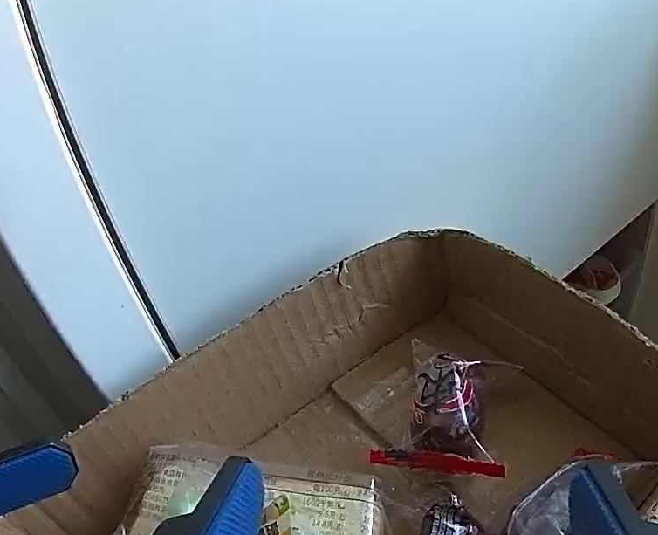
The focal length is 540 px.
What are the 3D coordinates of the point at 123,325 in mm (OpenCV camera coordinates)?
(-92, 23, 226)

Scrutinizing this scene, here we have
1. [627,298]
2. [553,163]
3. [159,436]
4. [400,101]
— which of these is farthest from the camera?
[627,298]

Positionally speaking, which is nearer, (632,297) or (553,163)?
(553,163)

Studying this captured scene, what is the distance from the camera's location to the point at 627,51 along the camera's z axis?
0.381 meters

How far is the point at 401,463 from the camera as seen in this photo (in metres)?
0.206

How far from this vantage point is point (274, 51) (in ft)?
0.722

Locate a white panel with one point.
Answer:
[321, 42]

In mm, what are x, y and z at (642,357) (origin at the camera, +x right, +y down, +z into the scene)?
(123, 33, 185)

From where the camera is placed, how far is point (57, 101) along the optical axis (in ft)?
0.574

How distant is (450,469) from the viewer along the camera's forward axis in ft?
0.656

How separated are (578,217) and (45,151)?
431 millimetres

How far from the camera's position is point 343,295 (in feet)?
0.853

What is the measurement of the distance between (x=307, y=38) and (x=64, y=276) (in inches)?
5.62

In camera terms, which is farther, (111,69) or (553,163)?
(553,163)

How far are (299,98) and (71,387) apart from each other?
10.88 inches

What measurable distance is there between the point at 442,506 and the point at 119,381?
0.153 meters

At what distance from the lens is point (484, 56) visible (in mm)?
295

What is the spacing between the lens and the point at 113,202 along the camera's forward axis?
0.681 ft
